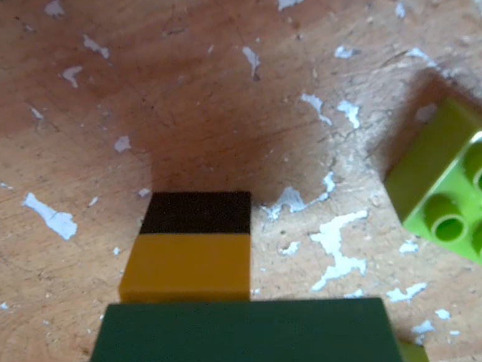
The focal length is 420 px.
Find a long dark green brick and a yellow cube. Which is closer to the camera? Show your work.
Long dark green brick: at (241, 354), depth ≈ 8.5 cm
Yellow cube: at (186, 267), depth ≈ 10.6 cm
Compare the depths: 8.5 < 10.6
Answer: long dark green brick
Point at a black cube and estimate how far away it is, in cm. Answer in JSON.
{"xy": [195, 213], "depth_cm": 12.4}
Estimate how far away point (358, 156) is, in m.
0.13
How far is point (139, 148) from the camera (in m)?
0.13
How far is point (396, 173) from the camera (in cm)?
12.5
